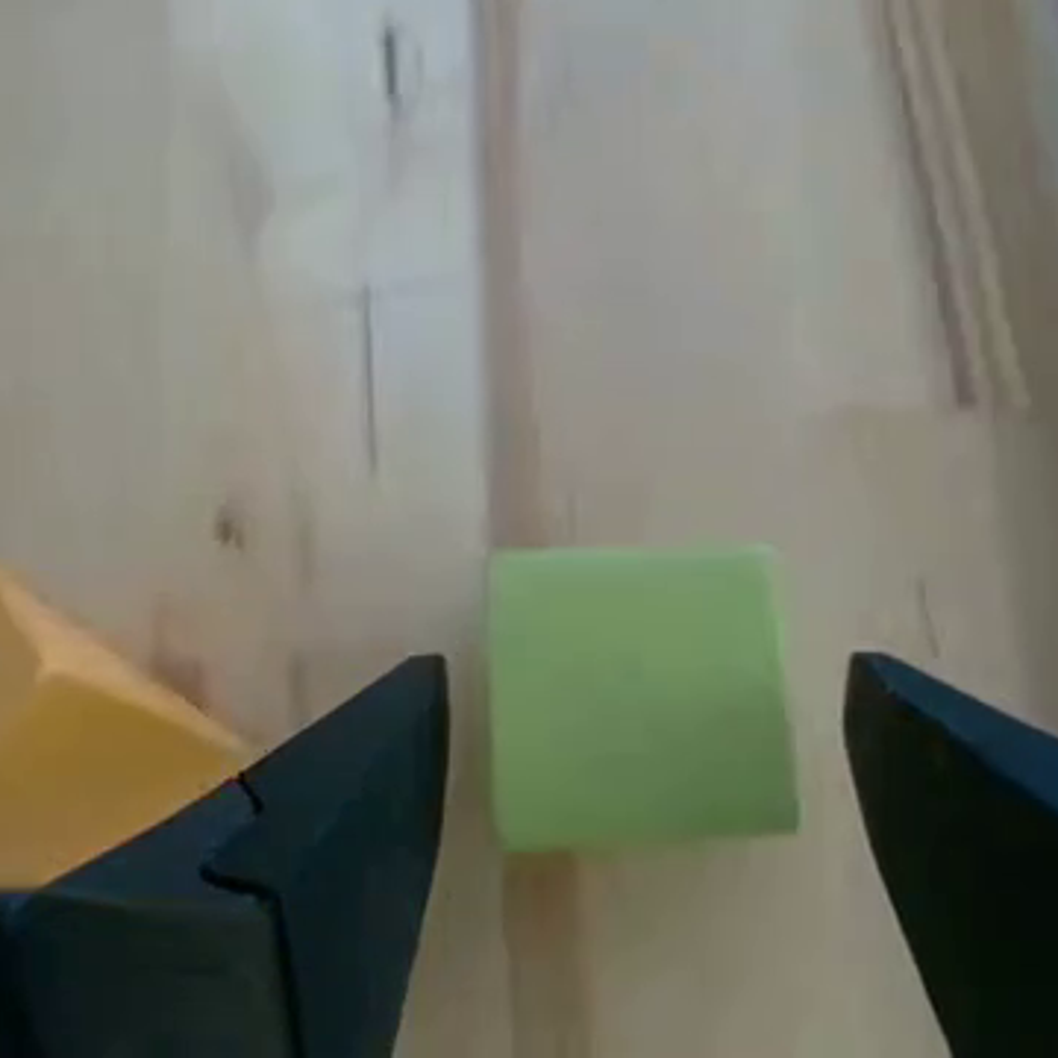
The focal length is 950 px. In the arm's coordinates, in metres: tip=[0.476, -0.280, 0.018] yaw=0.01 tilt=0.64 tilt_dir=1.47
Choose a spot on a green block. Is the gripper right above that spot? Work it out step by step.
Green block: at (639, 659)
Going straight down, the gripper lands at: (660, 695)
Gap right in the image ≈ -0.004 m
Gap up in the image ≈ 0.002 m
Image right, in the arm's axes = (cos(yaw), sin(yaw)) = (cos(0.01), sin(0.01)) = (1.000, 0.010)
Image up, in the arm's axes = (-sin(yaw), cos(yaw)) = (-0.010, 1.000)
Move = gap right × image right + gap up × image up = -0.004 × (1.000, 0.010) + 0.002 × (-0.010, 1.000) = (-0.004, 0.002) m
New position = tip + move = (0.476, -0.280) + (-0.004, 0.002) = (0.472, -0.278) m
Length of the move = √((-0.004)² + 0.002²) = 0.004 m
Lined up (within 0.02 m)? 0.004 < 0.02, so yes
